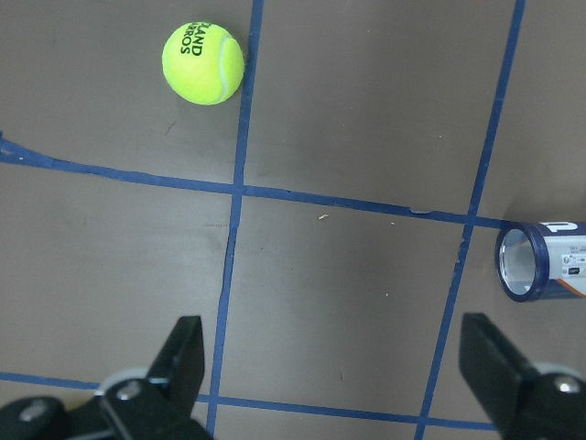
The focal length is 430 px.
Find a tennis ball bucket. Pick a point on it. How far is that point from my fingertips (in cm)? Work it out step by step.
Where the fingertips would meet: pixel (331, 322), depth ≈ 15.9 cm
Tennis ball bucket: pixel (540, 257), depth ≈ 37.6 cm
Forward = object depth - fingertip depth = 37.6 - 15.9 = 21.7 cm
Right of the fingertips ≈ 20.0 cm
Down from the fingertips ≈ -0.4 cm
Distance = sqrt(forward^2 + right^2 + down^2) = sqrt(21.7^2 + 20.0^2 + (-0.4)^2) = 29.5 cm
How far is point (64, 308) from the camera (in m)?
0.44
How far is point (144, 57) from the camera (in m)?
0.39
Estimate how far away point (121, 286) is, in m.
0.44
